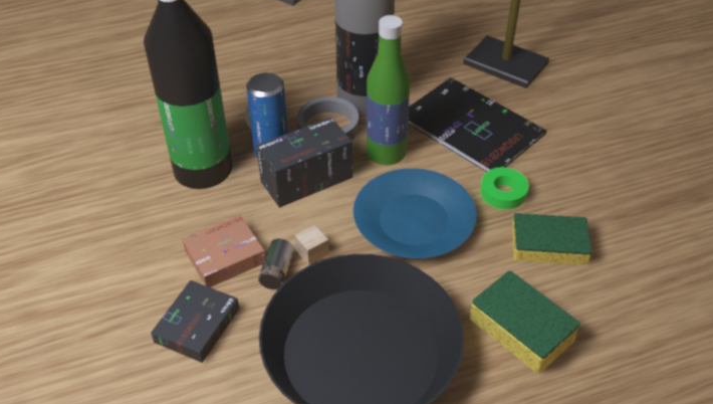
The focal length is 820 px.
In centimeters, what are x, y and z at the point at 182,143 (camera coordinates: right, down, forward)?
(-24.0, -8.1, 111.9)

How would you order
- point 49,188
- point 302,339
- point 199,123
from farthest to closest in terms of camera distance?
point 49,188
point 199,123
point 302,339

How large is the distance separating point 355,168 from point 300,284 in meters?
0.255

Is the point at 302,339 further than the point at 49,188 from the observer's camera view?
No

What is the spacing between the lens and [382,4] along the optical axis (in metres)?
1.155

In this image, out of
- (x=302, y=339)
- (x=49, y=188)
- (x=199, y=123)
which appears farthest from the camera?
(x=49, y=188)

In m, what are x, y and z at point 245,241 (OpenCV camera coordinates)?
(-0.147, 0.052, 1.077)

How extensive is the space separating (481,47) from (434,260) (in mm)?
471

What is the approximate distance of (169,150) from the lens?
1153mm

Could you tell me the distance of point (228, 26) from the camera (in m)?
1.467

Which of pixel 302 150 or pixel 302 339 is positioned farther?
pixel 302 150

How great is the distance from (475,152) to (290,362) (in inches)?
17.48

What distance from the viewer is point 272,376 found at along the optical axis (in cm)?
91.7

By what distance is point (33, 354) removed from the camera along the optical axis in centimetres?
98.9

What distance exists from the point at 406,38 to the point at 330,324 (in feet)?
2.044

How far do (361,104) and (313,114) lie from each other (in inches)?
3.06

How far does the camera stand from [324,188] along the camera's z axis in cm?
117.9

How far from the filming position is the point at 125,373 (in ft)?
3.183

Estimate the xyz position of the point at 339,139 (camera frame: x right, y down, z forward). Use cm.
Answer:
(-2.3, -8.8, 114.7)

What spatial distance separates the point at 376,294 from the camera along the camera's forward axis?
1.045 meters

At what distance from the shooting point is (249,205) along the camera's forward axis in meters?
1.160

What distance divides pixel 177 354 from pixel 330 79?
56.4 centimetres
